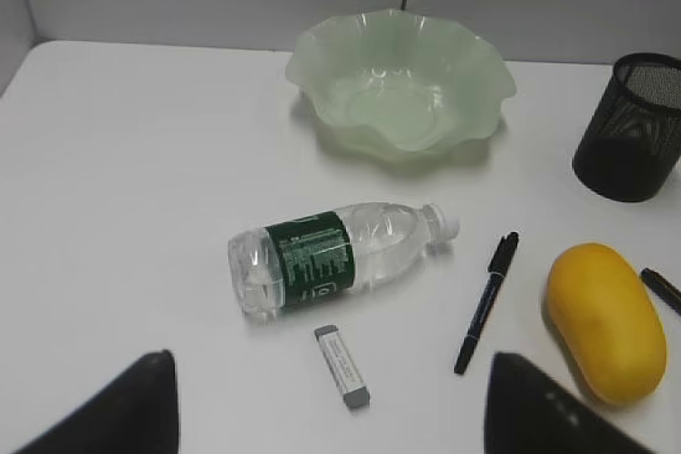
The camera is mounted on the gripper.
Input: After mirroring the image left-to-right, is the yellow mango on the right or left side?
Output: Left.
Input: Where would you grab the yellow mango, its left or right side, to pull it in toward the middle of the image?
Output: Left.
